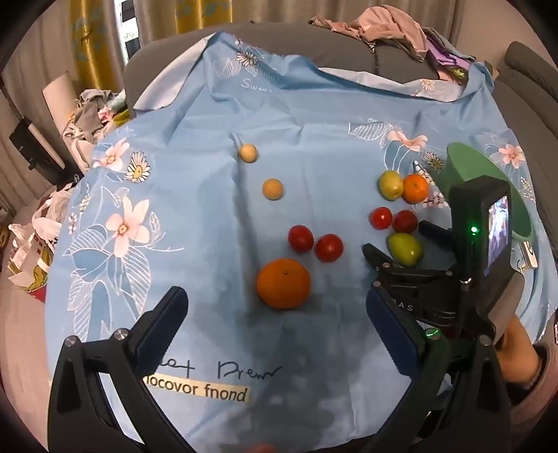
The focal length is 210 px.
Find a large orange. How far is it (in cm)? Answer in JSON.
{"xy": [283, 282], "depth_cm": 16.4}
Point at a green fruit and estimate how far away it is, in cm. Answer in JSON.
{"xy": [405, 249], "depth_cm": 19.9}
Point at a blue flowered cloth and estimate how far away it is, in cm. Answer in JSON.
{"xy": [167, 208], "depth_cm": 24.7}
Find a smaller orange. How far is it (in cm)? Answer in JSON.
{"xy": [415, 186], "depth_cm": 24.5}
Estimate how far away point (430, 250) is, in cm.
21.3
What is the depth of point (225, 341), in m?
0.164
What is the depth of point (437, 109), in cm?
43.2
